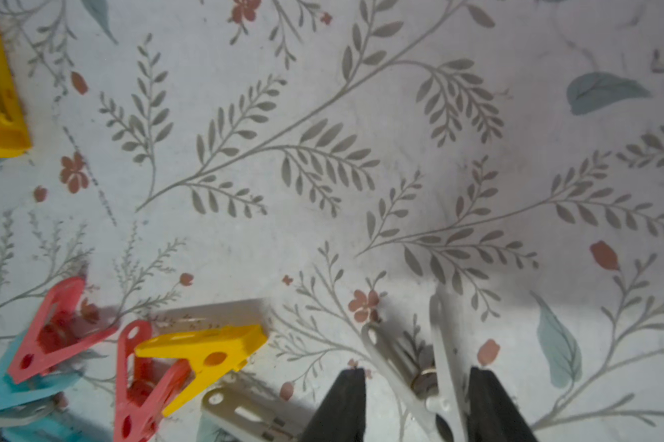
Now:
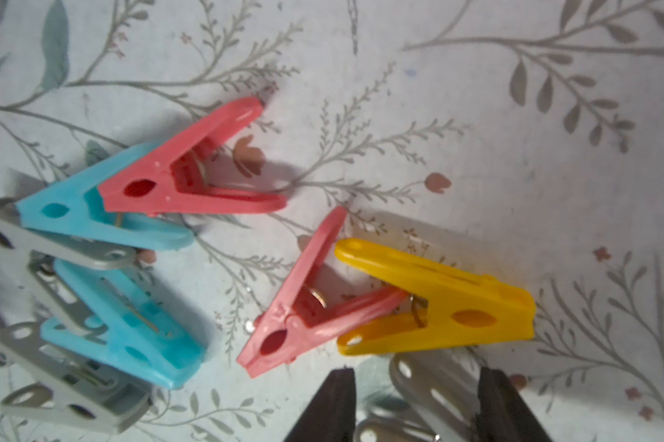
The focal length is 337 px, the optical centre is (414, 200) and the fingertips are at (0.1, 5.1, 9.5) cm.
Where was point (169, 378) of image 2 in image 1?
out of view
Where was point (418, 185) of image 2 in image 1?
[177, 286]
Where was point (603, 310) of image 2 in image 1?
[307, 315]
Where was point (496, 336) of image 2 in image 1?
[233, 365]
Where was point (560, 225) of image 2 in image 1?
[258, 273]
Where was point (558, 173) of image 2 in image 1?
[241, 242]
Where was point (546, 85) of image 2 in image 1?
[210, 196]
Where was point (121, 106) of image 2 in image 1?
[17, 313]
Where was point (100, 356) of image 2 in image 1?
out of view
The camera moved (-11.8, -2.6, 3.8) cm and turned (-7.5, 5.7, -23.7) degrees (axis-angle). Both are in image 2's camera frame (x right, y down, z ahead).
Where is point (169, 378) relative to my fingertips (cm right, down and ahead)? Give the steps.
Same point in image 1: out of view, so can't triangulate
Depth by eye ≈ 10.9 cm
Right of the camera ≈ -8.0 cm
Down from the camera ≈ 5.4 cm
From the fingertips = (right, down, depth) − fingertips = (-8.0, 5.4, 10.9) − (0.1, 5.1, 9.5) = (-8.1, 0.3, 1.4) cm
Would the fingertips close on that exact spot? no
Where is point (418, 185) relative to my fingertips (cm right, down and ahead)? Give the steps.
Same point in image 1: (177, 286)
Lens distortion: small
Corrected for the turn = (177, 286) rotated by (7.5, -5.7, 23.7) degrees = (118, 130)
Parallax in x = 118 − 418 = -300 px
Pixels from centre = 118 − 414 = -296 px
Depth = (focal length × move right − pixels from centre × move ahead) / parallax = (337 × (-11.8) − (-296) × 3.8) / (-300) = (-3976.6 − (-1124.8)) / (-300) = -2851.8 / (-300) = 9.5 cm
Right of the camera = (x − centre x) × depth / focal length = (418 − 414) × 9.5 / 337 = 0.1 cm
Down from the camera = (y − centre y) × depth / focal length = (185 − 200) × 9.5 / 337 = -0.4 cm
From the fingertips = (right, down, depth) − fingertips = (0.1, -0.4, 9.5) − (0.1, 5.1, 9.5) = (0.0, -5.5, 0.0) cm
Would the fingertips close on that exact spot? no
